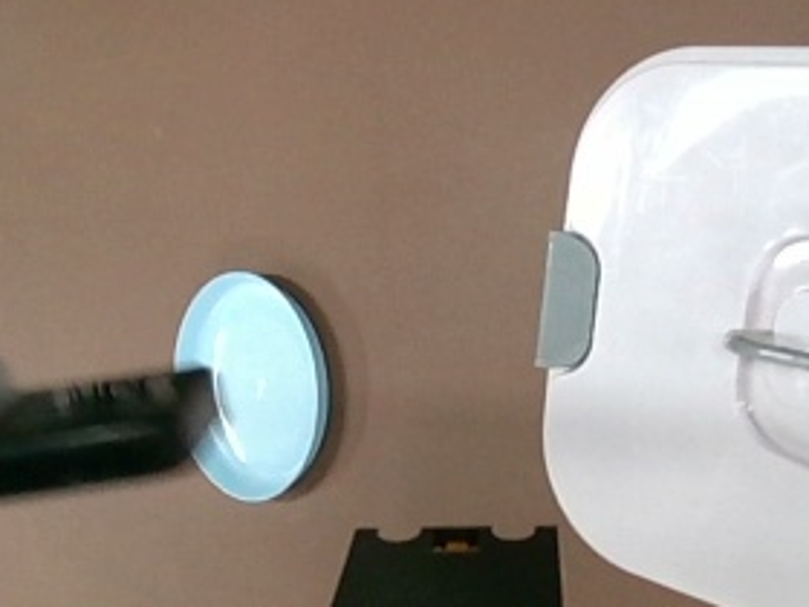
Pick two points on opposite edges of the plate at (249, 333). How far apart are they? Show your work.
Actual size ≈ 18.1 cm
Edges: (234, 272), (276, 496)
Size in the image = √((276 − 234)² + (496 − 272)²) = 228 px
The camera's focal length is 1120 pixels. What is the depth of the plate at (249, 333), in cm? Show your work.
Distance = focal length × actual size / size in the image = 1120 × 18.1 / 228 = 88.9 cm
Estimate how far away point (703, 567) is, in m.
0.485
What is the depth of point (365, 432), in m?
0.832
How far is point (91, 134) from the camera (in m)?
1.041
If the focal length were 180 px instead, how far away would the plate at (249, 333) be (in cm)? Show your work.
Distance = focal length × actual size / size in the image = 180 × 18.1 / 228 = 14.3 cm
